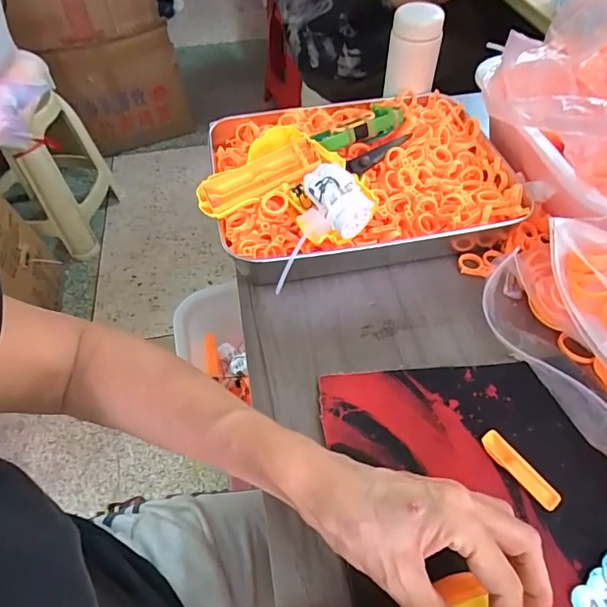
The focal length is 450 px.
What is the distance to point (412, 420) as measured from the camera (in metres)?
0.364

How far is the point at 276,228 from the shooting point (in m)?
0.440

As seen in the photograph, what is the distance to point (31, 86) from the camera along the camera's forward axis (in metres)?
1.201

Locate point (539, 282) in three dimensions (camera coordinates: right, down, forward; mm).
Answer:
(216, -20, 416)

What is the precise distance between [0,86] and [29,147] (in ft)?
0.478

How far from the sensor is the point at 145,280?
54.28 inches

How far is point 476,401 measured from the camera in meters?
0.372

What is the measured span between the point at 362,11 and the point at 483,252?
83.4 centimetres

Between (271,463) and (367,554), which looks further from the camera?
(271,463)

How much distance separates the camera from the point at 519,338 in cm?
40.6

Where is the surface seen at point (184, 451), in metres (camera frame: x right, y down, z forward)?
(-0.079, 0.097, 0.300)

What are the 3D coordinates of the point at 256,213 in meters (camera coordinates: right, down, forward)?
(-0.046, -0.088, 0.443)

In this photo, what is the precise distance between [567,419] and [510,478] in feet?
0.245

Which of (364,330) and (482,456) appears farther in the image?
(364,330)

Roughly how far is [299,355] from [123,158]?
1615 mm

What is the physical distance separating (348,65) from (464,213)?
2.544 feet

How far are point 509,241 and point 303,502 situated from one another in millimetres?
352

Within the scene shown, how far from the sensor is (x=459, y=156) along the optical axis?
0.513 metres

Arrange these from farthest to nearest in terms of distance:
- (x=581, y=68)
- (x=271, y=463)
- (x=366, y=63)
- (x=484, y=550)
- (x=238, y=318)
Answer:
(x=366, y=63) > (x=238, y=318) > (x=581, y=68) > (x=271, y=463) > (x=484, y=550)

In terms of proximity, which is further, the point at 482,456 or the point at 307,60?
the point at 307,60

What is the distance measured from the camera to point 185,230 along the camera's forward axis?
1.488m

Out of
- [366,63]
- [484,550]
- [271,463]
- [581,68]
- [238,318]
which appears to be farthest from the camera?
[366,63]

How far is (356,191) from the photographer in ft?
1.320
